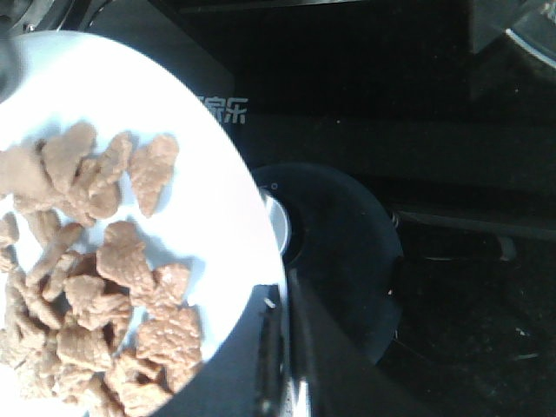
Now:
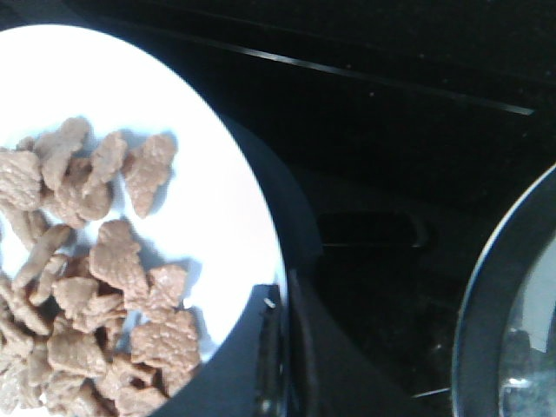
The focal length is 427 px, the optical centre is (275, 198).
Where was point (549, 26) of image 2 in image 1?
out of view
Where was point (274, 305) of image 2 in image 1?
on the gripper
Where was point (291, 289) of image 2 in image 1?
on the gripper
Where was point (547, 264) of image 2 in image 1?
out of view
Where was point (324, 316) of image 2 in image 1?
on the gripper
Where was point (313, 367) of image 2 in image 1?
on the gripper
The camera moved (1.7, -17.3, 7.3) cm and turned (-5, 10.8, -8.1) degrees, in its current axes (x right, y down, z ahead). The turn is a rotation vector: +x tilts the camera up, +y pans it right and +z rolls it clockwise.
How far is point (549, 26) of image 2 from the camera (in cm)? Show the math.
Same point in image 1: out of view, so can't triangulate
Depth ≈ 14.2 cm
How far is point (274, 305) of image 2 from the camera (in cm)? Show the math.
Same point in image 1: it moves with the camera, so can't triangulate
Depth ≈ 9.8 cm
